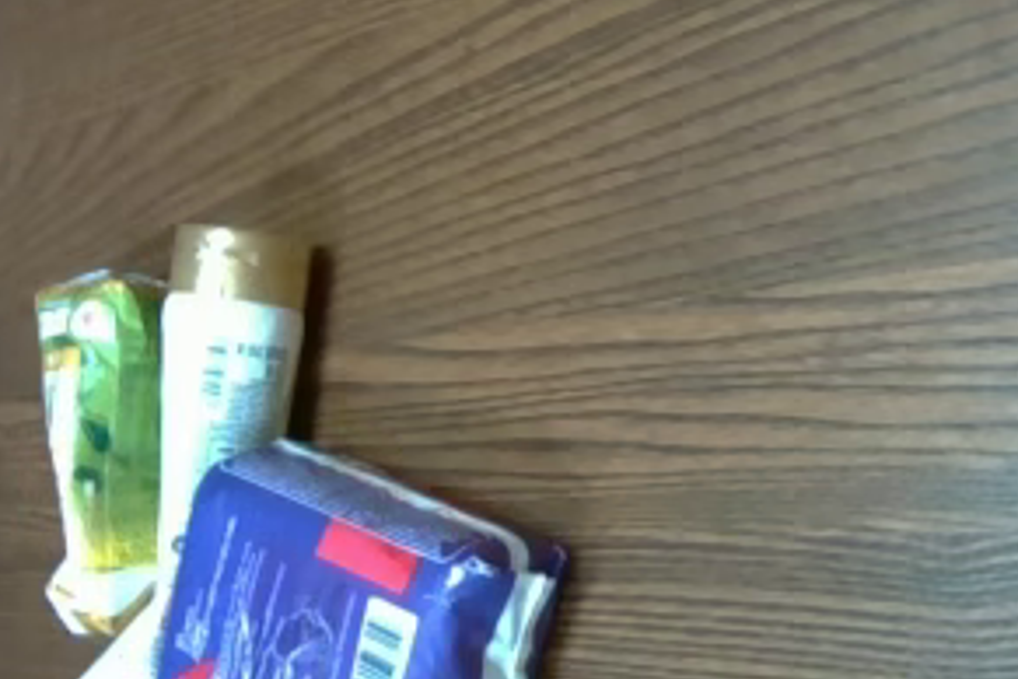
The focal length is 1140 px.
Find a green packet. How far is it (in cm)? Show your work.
Position in the image: (96, 309)
Endpoints: (89, 632), (102, 271)
Apparent span = sqrt((102 - 89)**2 + (632 - 271)**2) = 361 px
Physical span ~ 13.5 cm
Distance from the camera = focal length * physical span / apparent span = 1140 * 13.5 / 361 = 42.6 cm
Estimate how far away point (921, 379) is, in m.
0.311
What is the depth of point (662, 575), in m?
0.347
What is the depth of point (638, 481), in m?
0.354
